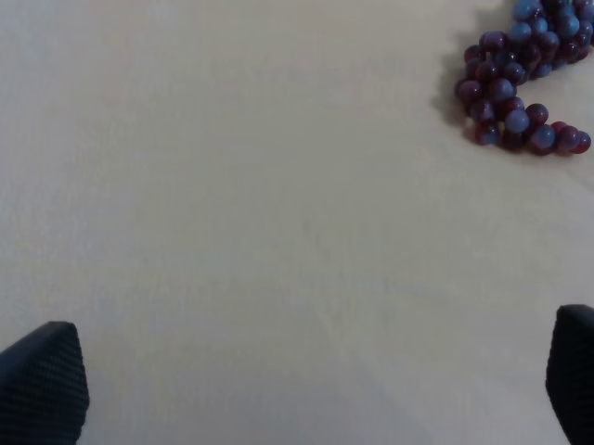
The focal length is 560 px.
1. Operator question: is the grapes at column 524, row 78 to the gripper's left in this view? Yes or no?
No.
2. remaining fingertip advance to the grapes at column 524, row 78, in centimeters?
39.2 cm.
